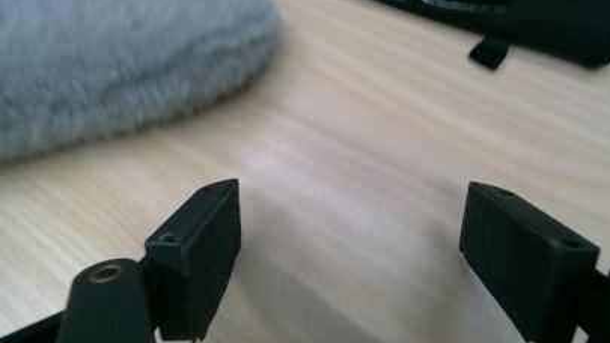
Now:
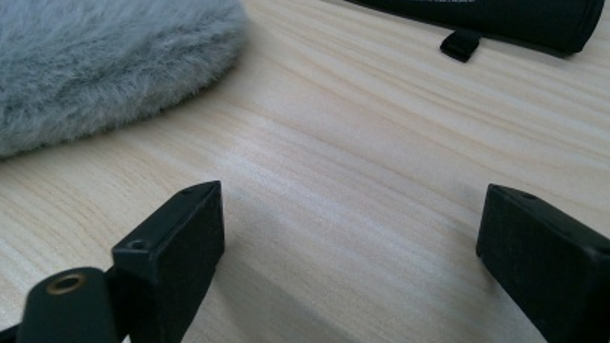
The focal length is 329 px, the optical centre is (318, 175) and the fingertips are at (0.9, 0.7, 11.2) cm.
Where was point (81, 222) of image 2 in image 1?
[118, 218]
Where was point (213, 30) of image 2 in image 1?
[250, 32]
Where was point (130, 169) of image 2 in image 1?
[164, 167]
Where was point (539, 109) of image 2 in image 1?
[566, 121]
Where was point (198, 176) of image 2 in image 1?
[226, 175]
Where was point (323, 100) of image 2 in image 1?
[351, 103]
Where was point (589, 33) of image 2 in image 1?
out of view
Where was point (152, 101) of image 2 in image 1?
[189, 101]
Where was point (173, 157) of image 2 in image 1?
[206, 156]
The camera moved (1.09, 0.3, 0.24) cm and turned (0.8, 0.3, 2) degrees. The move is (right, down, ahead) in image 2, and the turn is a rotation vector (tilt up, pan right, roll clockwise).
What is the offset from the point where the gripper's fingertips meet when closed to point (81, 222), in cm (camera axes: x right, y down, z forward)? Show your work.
Match in image 1: (118, 218)
Lens distortion: small
With the camera's turn undone = (118, 218) rotated by (-0.8, -0.3, -2) degrees = (117, 230)
Shift in x = 117 − 81 = 36 px
Pixels from centre = 117 − 318 = -201 px
Depth = (focal length × move right − pixels from centre × move ahead) ÷ shift = (329 × 1.09 − (-201) × 0.24) ÷ 36 = (358.61 − (-48.24)) ÷ 36 = 406.85 ÷ 36 = 11.3 cm
Right of the camera ≈ -8.3 cm
Down from the camera ≈ 1.6 cm
From the fingertips = (right, down, depth) − fingertips = (-8.3, 1.6, 11.3) − (0.9, 0.7, 11.2) = (-9.2, 0.9, 0.1) cm
Is that point where the fingertips would close? no
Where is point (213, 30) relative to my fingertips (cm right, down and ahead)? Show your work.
Match in image 1: (250, 32)
Lens distortion: small
With the camera's turn undone = (250, 32) rotated by (-0.8, -0.3, -2) degrees = (244, 40)
Shift in x = 244 − 213 = 31 px
Pixels from centre = 244 − 318 = -74 px
Depth = (focal length × move right − pixels from centre × move ahead) ÷ shift = (329 × 1.09 − (-74) × 0.24) ÷ 31 = (358.61 − (-17.76)) ÷ 31 = 376.37 ÷ 31 = 12.1 cm
Right of the camera = (x − centre x) × depth ÷ focal length = (213 − 318) × 12.1 ÷ 329 = -3.9 cm
Down from the camera = (y − centre y) × depth ÷ focal length = (30 − 175) × 12.1 ÷ 329 = -5.3 cm
From the fingertips = (right, down, depth) − fingertips = (-3.9, -5.3, 12.1) − (0.9, 0.7, 11.2) = (-4.8, -6.0, 0.9) cm
Is that point where the fingertips would close? no
